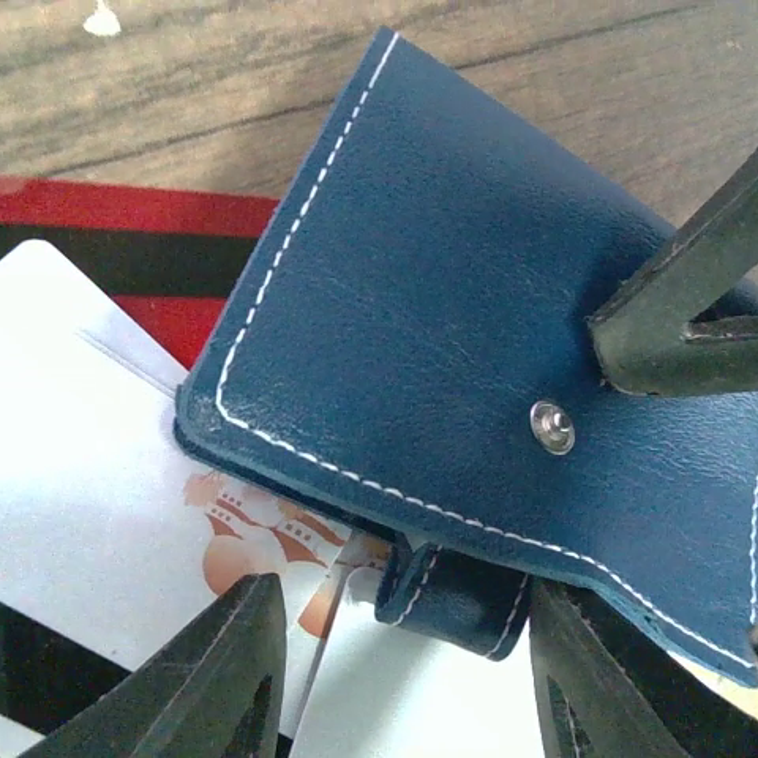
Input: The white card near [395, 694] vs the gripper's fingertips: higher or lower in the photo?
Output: lower
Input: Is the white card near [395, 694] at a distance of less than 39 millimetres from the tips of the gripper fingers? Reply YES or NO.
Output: YES
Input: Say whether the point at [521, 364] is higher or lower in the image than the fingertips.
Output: higher
